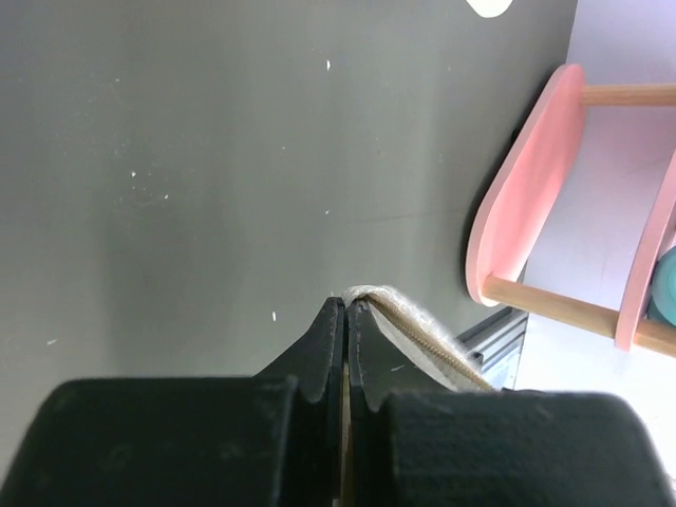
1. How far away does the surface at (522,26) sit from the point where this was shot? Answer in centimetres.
49.7 centimetres.
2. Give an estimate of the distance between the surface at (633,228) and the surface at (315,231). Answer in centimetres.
About 58.8 centimetres.
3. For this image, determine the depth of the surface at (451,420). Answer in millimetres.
Estimated at 32 millimetres.
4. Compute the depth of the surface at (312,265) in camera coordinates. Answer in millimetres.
328 millimetres, roughly.
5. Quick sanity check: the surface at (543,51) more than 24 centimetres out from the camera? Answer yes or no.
Yes.
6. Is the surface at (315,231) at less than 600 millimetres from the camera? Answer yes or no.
Yes.
